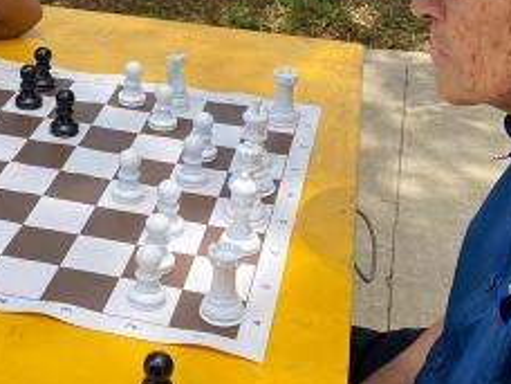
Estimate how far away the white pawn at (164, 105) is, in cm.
218.7
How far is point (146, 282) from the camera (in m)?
1.61
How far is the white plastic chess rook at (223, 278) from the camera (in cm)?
159.6
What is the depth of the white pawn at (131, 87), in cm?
228.7
